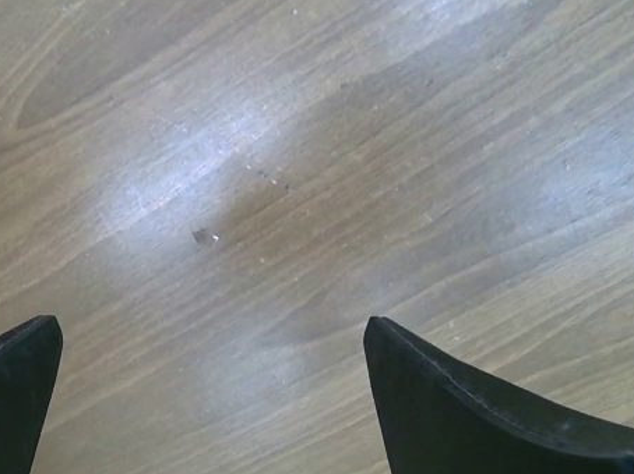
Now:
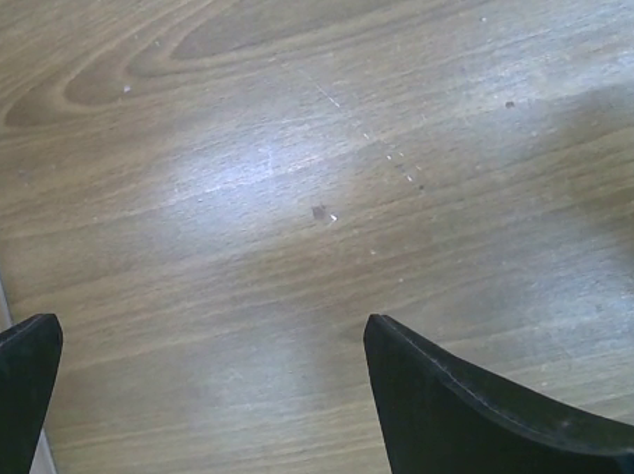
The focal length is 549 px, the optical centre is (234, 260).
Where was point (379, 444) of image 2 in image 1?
[324, 435]
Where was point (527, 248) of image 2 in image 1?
[402, 217]
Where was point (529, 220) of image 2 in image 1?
[397, 190]
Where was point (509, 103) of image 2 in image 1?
[343, 85]
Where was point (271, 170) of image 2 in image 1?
[144, 209]
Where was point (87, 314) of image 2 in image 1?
hidden
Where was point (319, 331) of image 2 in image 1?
[236, 346]
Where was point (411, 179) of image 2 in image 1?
[275, 181]
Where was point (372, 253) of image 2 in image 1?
[261, 260]
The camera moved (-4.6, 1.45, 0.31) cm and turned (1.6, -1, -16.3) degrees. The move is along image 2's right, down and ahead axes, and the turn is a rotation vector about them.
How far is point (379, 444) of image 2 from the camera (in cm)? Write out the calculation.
In image 1: (324, 435)
Lens distortion: small
Corrected for the turn = (324, 435) rotated by (-1.6, 1, 16.3) degrees = (279, 472)
Disparity in x = 279 - 379 = -100 px
Pixels from centre = 279 - 234 = 45 px
Depth = (focal length * move right - pixels from centre * move ahead) / disparity = (549 * (-4.6) - 45 * 0.31) / (-100) = (-2525.4 - 13.95) / (-100) = -2539.35 / (-100) = 25.4 cm
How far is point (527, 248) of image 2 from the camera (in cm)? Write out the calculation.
In image 1: (402, 217)
Lens distortion: small
Corrected for the turn = (402, 217) rotated by (-1.6, 1, 16.3) degrees = (416, 282)
Disparity in x = 416 - 527 = -111 px
Pixels from centre = 416 - 234 = 182 px
Depth = (focal length * move right - pixels from centre * move ahead) / disparity = (549 * (-4.6) - 182 * 0.31) / (-111) = (-2525.4 - 56.42) / (-111) = -2581.82 / (-111) = 23.3 cm
